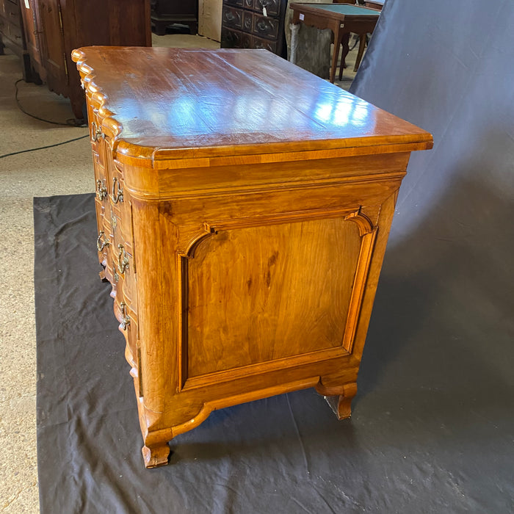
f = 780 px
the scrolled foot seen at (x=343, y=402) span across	90 millimeters
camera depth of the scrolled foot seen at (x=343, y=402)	1958 millimeters
